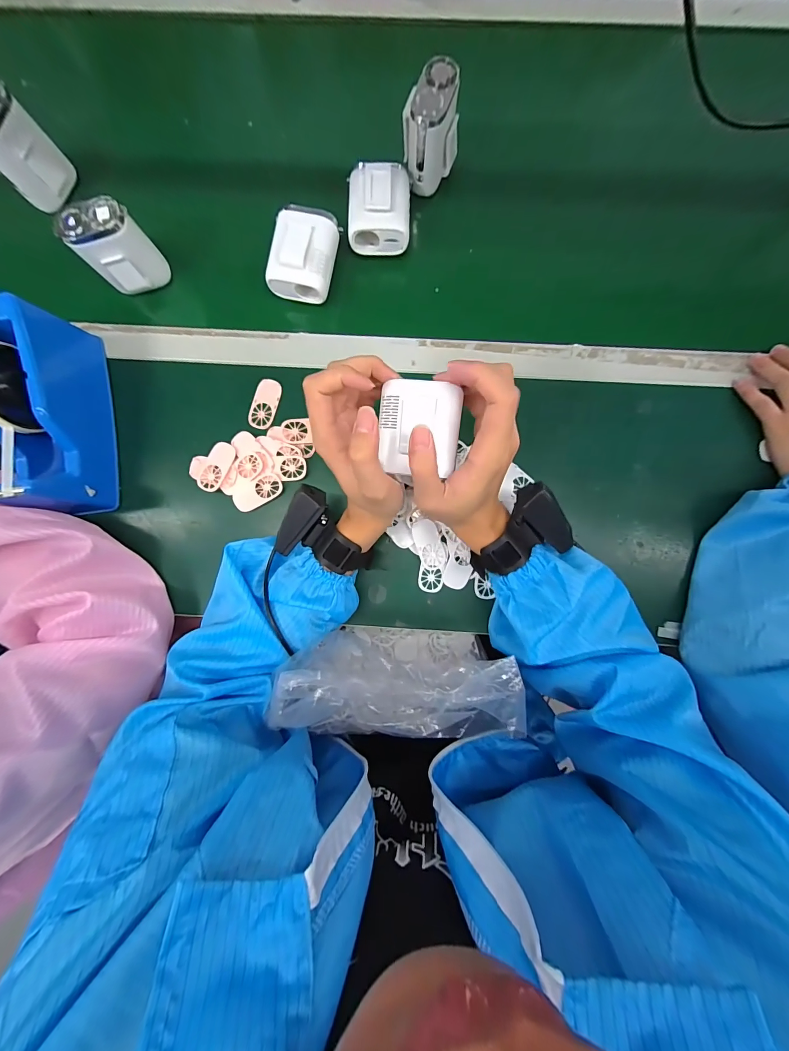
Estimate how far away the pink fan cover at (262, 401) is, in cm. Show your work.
Opposite edges: (273, 379), (256, 429)
Real span ≈ 6.1 cm
Apparent span = √((273 − 256)² + (429 − 379)²) = 53 px
Focal length ≈ 360 px
Depth = focal length × real span ÷ apparent span = 360 × 6.1 ÷ 53 = 41.4 cm
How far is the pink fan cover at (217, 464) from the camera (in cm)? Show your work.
Opposite edges: (229, 443), (203, 490)
Real span ≈ 6.1 cm
Apparent span = √((229 − 203)² + (490 − 443)²) = 54 px
Depth = focal length × real span ÷ apparent span = 360 × 6.1 ÷ 54 = 40.7 cm
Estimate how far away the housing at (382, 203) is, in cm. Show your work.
Opposite edges: (378, 162), (378, 256)
Real span ≈ 10.5 cm
Apparent span = 256 − 162 = 94 px
Depth = focal length × real span ÷ apparent span = 360 × 10.5 ÷ 94 = 40.2 cm
